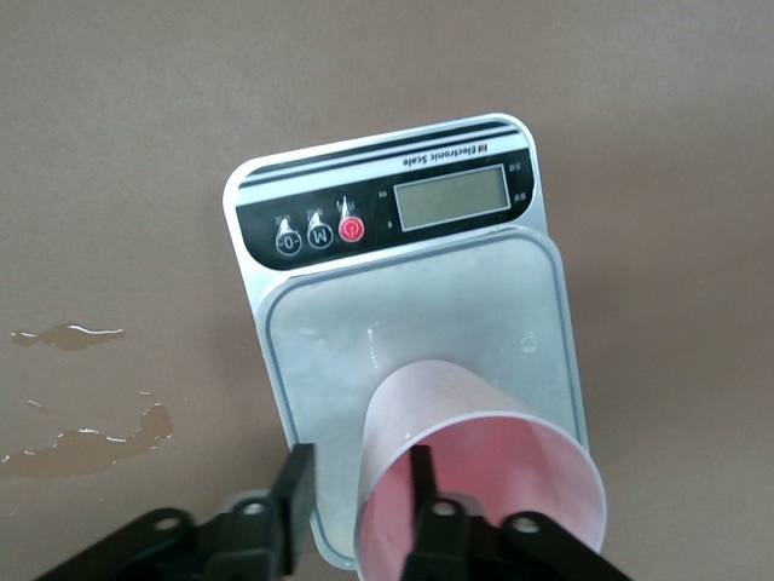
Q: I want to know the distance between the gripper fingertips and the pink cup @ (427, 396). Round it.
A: approx. 0.04 metres
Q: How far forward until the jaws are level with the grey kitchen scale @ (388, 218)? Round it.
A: approx. 0.07 metres
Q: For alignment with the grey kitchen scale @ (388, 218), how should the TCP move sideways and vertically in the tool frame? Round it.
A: right 0.01 metres, then up 0.09 metres
